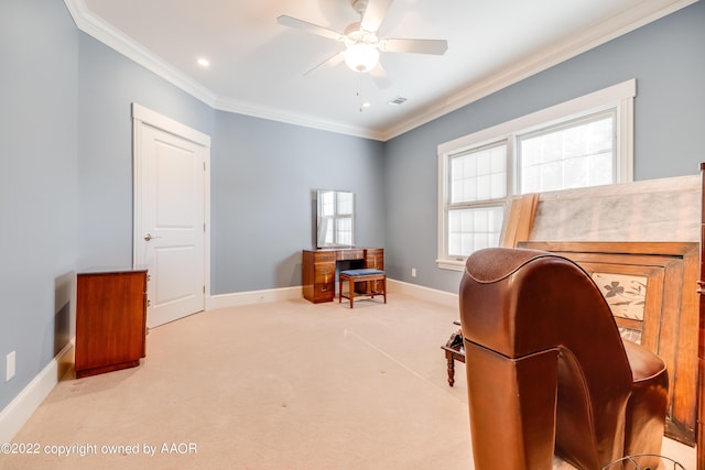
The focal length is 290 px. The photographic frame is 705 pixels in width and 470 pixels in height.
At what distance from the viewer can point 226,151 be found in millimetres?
4012

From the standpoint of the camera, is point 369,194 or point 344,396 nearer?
point 344,396

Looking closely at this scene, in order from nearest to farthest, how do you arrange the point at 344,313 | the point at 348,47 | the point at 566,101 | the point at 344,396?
the point at 344,396 → the point at 348,47 → the point at 566,101 → the point at 344,313

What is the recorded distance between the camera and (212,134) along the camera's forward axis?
388cm

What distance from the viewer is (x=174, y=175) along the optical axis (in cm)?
333

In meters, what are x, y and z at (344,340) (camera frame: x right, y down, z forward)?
(-0.08, 1.01, 2.79)

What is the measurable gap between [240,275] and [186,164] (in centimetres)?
159

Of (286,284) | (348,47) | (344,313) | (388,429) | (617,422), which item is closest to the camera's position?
(617,422)

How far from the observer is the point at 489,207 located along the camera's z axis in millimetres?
3676

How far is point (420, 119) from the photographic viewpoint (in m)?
4.48

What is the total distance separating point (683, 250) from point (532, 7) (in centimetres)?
205

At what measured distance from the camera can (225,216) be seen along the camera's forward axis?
4000 millimetres

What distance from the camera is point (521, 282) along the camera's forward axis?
720mm

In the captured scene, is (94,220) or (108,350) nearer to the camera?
(108,350)

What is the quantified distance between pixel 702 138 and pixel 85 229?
188 inches

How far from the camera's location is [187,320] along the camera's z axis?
336cm

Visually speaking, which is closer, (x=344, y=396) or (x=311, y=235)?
(x=344, y=396)

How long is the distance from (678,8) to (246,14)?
3.27 meters

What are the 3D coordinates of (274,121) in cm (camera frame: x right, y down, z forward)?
(-115, -168, 433)

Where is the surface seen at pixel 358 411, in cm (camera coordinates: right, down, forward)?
(4, 103, 171)

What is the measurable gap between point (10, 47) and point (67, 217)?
1.14 m

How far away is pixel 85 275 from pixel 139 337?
1.91 feet

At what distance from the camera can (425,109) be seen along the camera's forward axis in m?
4.27
